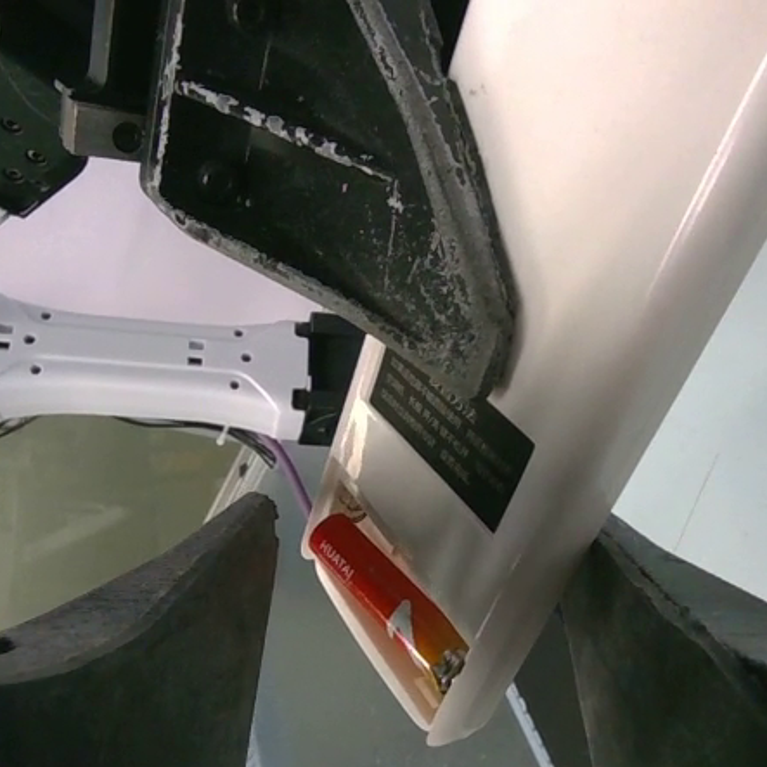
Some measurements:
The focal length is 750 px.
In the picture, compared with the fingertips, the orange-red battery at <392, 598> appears lower.
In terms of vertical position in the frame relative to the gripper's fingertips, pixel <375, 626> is further down.
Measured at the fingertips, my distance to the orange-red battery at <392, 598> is 2 centimetres.
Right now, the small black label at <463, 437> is 4 centimetres from the gripper tips.
